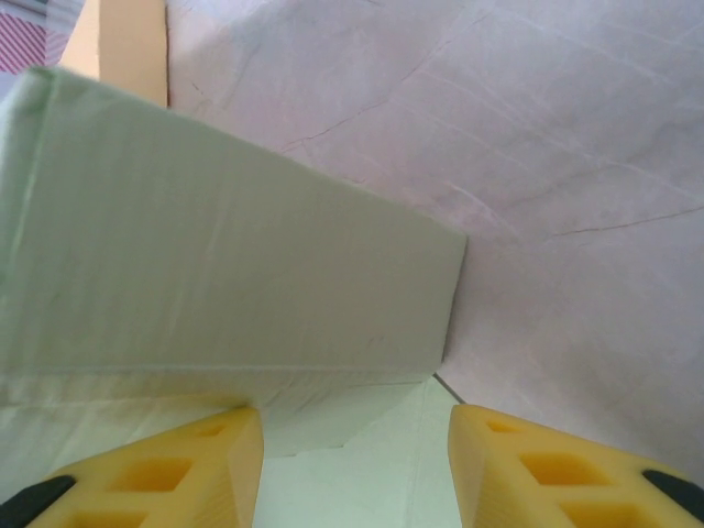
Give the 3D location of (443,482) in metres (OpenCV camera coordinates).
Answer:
(0.028, 0.063, 0.125)

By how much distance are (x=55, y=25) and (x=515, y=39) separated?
683mm

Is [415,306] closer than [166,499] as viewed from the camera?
No

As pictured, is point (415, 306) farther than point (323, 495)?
No

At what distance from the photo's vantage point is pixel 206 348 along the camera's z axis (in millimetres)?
72

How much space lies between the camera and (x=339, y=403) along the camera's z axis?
0.11 metres

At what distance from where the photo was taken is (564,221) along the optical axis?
103 mm

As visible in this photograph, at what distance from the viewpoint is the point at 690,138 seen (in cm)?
8.6

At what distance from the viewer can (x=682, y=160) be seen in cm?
8.7

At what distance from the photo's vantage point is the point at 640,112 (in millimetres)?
92

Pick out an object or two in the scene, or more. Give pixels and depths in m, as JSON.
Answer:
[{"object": "raised green wall", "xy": [221, 274], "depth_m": 0.072}]

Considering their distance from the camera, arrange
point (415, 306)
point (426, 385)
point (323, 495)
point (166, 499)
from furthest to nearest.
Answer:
point (323, 495) > point (426, 385) > point (415, 306) > point (166, 499)

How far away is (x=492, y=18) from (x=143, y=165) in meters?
0.10

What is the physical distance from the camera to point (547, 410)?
10.5cm

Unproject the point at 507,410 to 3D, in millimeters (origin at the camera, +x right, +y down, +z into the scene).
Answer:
(42, 38, 112)

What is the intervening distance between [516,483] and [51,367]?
0.07m

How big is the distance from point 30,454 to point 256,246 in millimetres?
51

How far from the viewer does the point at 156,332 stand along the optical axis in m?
0.07
